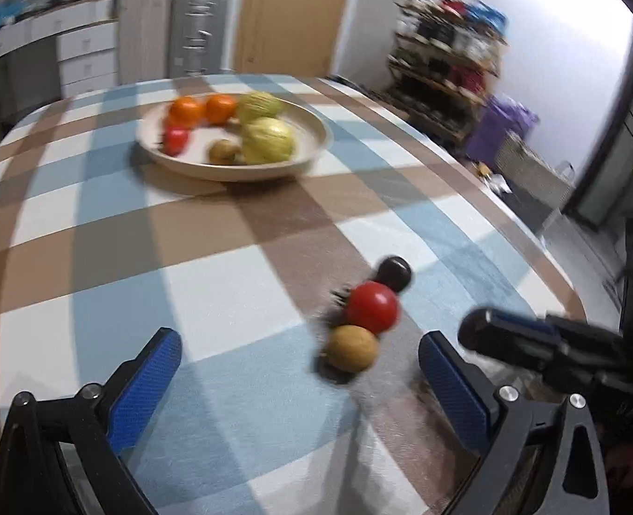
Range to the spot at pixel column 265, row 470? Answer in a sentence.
It's 0.115 m away.

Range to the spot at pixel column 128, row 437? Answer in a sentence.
It's 0.062 m away.

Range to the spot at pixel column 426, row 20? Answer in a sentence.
It's 1.328 m away.

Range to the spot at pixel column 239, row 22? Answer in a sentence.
It's 1.886 m away.

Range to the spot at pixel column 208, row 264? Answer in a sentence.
It's 0.194 m away.

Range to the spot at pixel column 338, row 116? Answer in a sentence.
It's 0.459 m away.

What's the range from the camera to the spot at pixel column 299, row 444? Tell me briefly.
0.129 m or so.

